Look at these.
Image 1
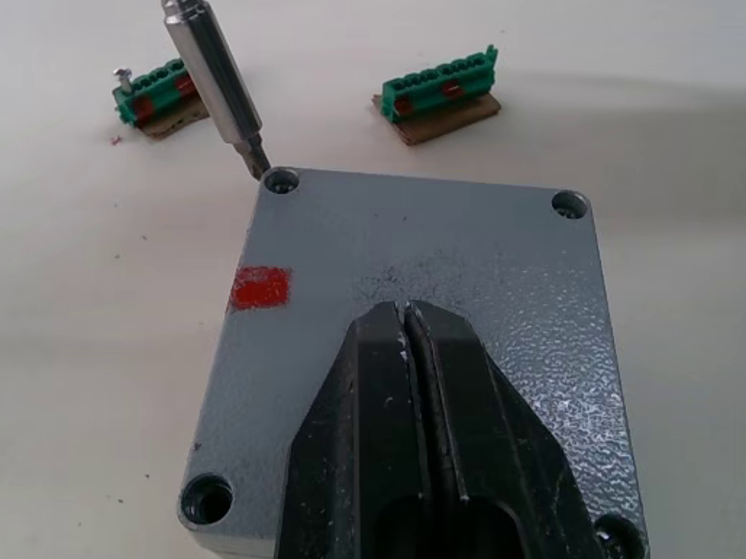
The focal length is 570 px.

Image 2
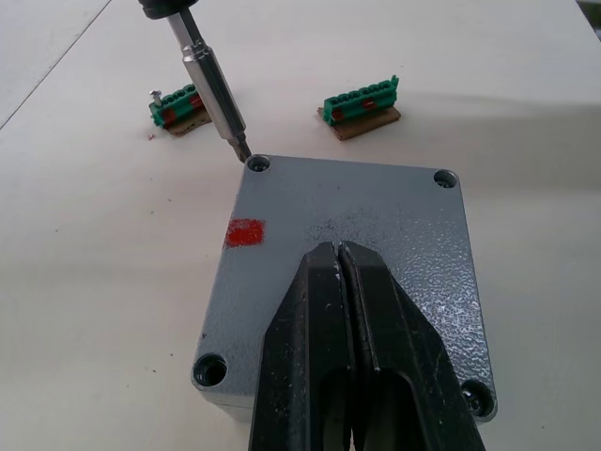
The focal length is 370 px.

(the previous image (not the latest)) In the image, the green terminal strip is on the left.
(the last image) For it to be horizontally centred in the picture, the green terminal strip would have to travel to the right.
